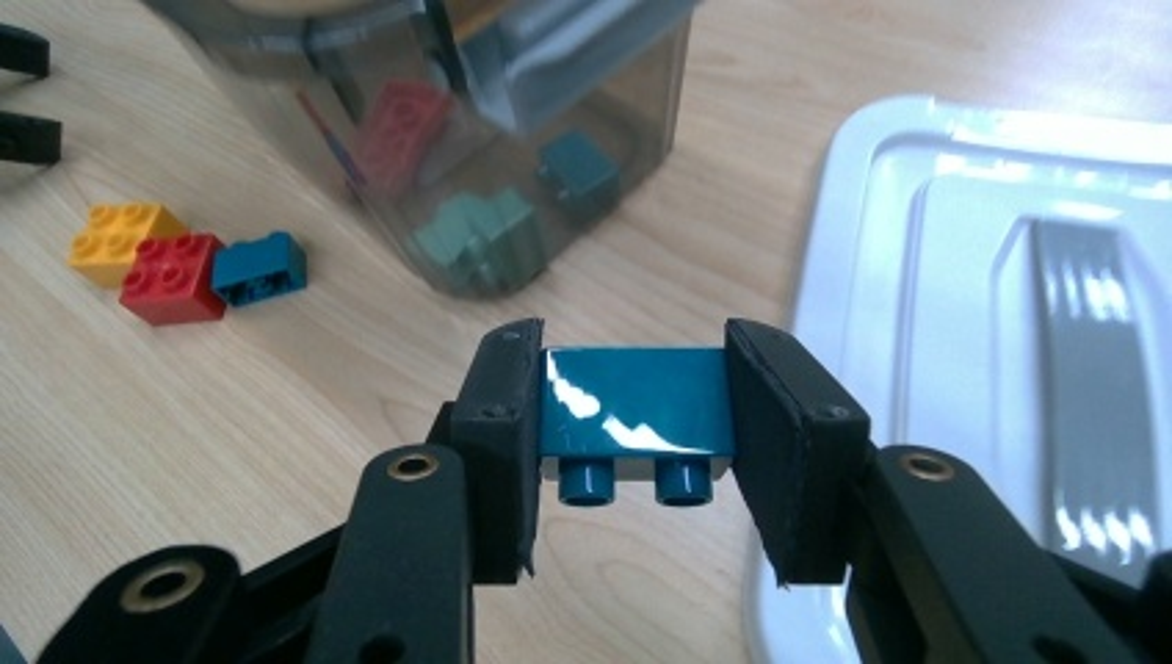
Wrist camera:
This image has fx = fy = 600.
I need the width of the teal brick at (261, 266). Give it in cm. Answer in a sentence. Answer: The real-world width of the teal brick at (261, 266) is close to 2.3 cm.
From this vantage point, how far off is the red brick at (172, 278) in cm? Answer in a sentence. Answer: The estimated depth of the red brick at (172, 278) from the camera is 23.4 cm.
Farther one, the white lid at (996, 319) or the orange brick at (123, 239)? Answer in a sentence. Answer: Between the white lid at (996, 319) and the orange brick at (123, 239), the greater distance from the camera belongs to the orange brick.
